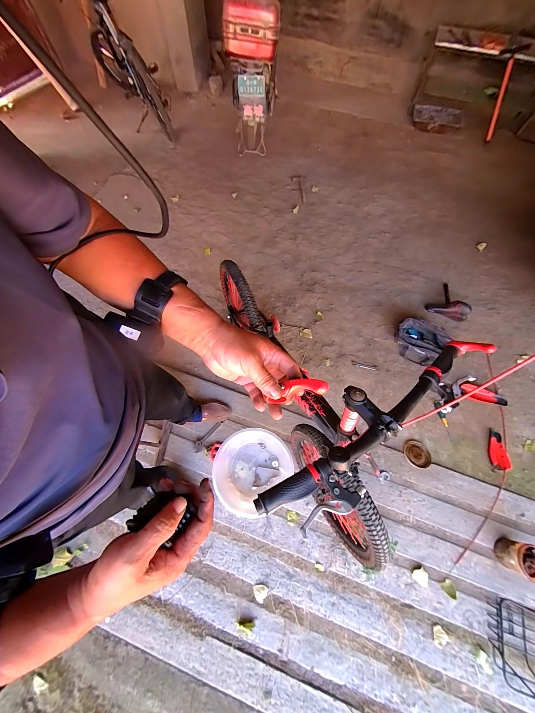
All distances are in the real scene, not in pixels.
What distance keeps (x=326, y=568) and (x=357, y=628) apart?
8.03 inches

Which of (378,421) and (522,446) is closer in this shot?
(378,421)

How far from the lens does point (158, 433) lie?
3.842 ft

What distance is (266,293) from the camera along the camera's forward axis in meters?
1.58

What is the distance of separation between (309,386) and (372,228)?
1907mm

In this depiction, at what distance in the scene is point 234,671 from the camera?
866 mm

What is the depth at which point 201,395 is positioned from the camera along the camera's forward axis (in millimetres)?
1247

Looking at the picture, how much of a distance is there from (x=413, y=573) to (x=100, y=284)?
1441 millimetres

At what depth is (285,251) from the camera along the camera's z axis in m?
1.71

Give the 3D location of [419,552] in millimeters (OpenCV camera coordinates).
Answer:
(639, 823, 1018)

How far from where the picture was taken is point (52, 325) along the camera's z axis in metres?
0.21

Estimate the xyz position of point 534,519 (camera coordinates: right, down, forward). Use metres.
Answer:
(1.165, 0.712, 1.058)

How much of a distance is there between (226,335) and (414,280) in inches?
67.27

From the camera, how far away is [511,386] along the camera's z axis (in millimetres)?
1305

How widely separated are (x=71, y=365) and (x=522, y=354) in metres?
1.97

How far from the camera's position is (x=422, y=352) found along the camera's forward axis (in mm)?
1349

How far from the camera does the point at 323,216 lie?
1.81 metres

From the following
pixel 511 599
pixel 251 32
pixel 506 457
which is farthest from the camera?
pixel 251 32

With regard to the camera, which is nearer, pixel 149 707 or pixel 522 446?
pixel 149 707

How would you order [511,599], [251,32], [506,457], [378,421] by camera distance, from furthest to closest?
[251,32] → [506,457] → [511,599] → [378,421]

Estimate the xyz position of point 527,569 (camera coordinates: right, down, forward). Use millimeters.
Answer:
(976, 799, 909)

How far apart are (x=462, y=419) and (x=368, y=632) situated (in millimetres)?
1002

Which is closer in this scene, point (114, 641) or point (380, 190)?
point (114, 641)
